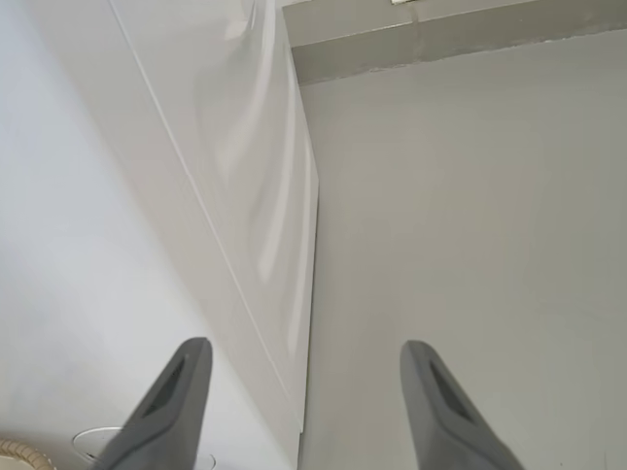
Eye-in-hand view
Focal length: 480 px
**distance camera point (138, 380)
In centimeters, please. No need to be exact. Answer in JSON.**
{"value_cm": 26}

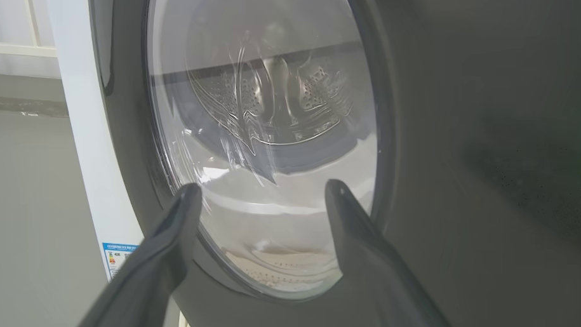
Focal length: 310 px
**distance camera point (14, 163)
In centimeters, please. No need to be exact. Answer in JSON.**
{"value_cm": 85}

